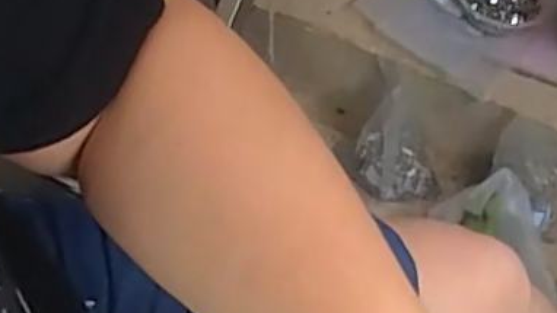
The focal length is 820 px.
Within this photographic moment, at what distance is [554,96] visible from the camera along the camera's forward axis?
1010 millimetres

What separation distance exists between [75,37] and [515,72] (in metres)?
0.812

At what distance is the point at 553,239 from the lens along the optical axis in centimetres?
104.7

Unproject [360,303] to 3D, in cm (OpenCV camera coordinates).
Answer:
(2.6, 4.6, 25.6)

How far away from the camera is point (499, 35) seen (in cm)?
101.3

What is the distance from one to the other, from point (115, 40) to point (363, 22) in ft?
2.559

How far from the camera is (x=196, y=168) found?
0.286 meters

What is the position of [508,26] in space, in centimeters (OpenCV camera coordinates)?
(28.5, -16.1, 99.8)

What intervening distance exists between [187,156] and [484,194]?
30.15 inches

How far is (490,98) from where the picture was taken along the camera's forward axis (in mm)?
1011

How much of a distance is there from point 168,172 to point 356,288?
0.081 meters

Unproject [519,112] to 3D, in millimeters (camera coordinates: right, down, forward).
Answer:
(298, -54, 993)

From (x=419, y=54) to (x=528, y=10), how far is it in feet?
0.497

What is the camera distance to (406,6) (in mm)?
1071

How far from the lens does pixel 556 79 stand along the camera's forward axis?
1011mm

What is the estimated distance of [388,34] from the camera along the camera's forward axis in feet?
3.448

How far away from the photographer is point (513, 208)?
98.5cm

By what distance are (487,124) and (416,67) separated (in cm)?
11.4
